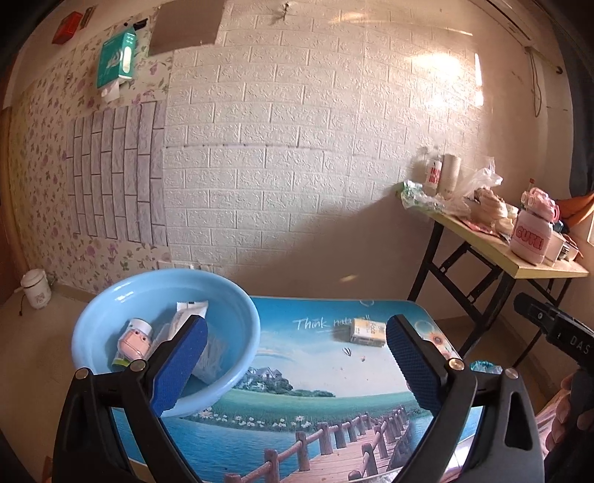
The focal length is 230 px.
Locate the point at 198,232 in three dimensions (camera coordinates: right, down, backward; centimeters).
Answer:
(-38.2, -7.5, -83.4)

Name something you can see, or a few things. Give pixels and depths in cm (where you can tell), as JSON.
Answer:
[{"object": "white tube", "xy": [186, 310]}, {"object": "light blue basin", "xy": [111, 308], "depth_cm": 25.3}, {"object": "small white pot", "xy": [35, 289]}, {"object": "small yellow box", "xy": [367, 331], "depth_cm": 36.3}, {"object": "small pink-labelled bottle", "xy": [131, 344], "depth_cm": 21.2}]

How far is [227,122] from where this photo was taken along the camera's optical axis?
66.4 cm

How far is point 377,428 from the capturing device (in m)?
0.215

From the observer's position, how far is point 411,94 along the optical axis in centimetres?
62.6

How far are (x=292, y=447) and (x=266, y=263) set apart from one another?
74.6 centimetres

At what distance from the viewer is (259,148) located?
71.4cm

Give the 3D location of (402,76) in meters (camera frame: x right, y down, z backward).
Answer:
(0.393, -0.651, -0.591)

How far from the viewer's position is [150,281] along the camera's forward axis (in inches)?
12.41

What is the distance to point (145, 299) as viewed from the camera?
1.007ft

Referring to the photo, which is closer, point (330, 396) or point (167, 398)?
point (167, 398)

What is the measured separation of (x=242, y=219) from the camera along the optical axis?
0.822m

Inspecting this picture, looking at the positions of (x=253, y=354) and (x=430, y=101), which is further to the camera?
(x=430, y=101)

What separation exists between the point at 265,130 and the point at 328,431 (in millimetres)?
797

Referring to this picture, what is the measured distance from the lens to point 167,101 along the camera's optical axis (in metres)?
0.597

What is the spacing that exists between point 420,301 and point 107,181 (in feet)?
5.299

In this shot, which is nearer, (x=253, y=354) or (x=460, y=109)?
(x=253, y=354)

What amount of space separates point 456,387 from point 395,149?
85.5cm
